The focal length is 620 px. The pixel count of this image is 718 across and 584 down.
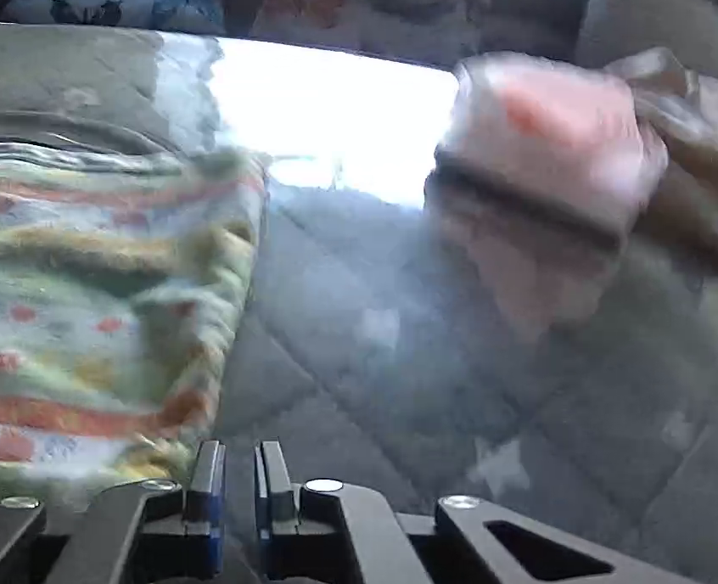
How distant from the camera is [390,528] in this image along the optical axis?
0.084m

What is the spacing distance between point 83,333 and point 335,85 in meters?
0.294

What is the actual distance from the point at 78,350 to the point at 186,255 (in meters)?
0.062

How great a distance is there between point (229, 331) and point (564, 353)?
13.7cm

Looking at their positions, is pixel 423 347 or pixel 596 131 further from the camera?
pixel 596 131

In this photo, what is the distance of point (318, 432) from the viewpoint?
7.73 inches

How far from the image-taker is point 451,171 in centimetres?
36.2

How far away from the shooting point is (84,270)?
0.768 ft

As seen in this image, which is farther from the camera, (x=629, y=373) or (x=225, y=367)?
(x=629, y=373)

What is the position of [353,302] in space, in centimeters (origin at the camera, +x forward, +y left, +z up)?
(25.0, 0.2, -0.4)

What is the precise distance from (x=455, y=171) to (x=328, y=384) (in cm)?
19.1

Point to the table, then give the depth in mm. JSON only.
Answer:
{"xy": [491, 379], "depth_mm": 232}

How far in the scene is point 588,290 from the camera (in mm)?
293

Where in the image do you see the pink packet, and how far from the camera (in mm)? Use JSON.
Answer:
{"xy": [542, 140], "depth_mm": 333}

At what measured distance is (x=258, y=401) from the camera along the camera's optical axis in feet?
0.660

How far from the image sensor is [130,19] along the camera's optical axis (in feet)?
4.694

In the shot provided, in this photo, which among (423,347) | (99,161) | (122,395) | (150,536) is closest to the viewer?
(150,536)

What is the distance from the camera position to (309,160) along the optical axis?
13.33 inches

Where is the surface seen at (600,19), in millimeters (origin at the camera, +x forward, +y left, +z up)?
(1606, -724, 766)
